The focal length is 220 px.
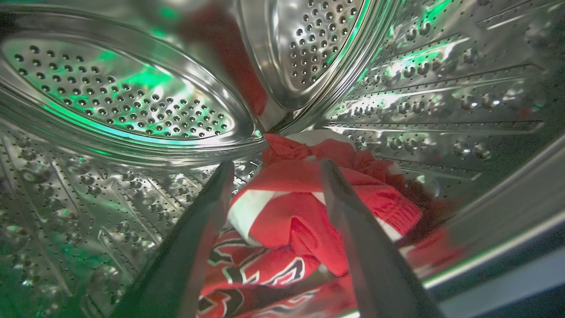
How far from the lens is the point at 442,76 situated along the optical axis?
0.243 metres

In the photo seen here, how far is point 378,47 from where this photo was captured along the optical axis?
31.5cm

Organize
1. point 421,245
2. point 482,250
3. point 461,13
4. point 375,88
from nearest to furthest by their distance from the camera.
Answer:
point 482,250 < point 421,245 < point 461,13 < point 375,88

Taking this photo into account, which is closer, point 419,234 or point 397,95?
point 419,234

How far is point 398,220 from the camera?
148 mm

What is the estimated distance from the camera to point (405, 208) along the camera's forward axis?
0.148 meters

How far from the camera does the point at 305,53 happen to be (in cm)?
32.6

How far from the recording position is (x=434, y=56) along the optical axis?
0.835 ft

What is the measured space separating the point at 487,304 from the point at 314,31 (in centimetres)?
32.5

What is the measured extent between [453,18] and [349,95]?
156mm

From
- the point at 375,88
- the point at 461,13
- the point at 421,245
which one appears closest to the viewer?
the point at 421,245

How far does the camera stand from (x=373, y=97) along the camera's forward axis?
31.7 centimetres

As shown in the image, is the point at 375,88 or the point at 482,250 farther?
the point at 375,88

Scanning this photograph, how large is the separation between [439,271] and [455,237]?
0.96 inches

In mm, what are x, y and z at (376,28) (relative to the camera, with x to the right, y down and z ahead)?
(136, -177, 305)

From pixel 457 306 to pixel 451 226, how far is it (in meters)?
0.048

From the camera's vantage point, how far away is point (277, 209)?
6.04 inches

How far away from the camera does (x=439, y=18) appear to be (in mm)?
249

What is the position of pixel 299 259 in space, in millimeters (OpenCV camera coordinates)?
(13, 75, 153)

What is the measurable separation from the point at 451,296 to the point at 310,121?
0.987 feet

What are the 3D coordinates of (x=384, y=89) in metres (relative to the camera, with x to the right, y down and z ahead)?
(0.148, -0.091, 0.309)

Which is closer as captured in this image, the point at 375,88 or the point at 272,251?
the point at 272,251

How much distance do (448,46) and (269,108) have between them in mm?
254
